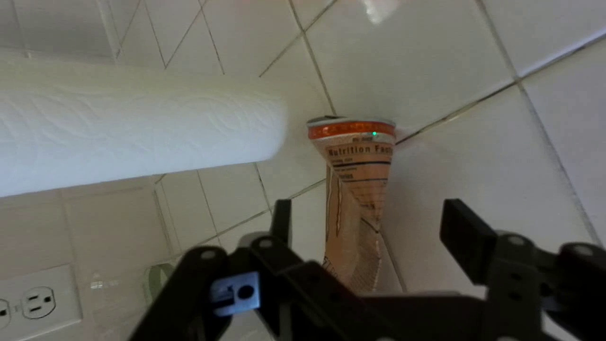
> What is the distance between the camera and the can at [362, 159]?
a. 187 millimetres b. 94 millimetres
a
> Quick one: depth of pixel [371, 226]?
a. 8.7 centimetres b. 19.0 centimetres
b
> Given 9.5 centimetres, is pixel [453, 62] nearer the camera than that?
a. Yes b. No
b
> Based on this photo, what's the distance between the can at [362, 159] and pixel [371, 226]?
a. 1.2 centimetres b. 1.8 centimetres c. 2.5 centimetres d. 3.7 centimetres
d
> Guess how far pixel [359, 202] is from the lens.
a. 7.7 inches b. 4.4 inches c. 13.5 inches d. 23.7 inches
a
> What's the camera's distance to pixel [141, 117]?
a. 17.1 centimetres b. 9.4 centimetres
a
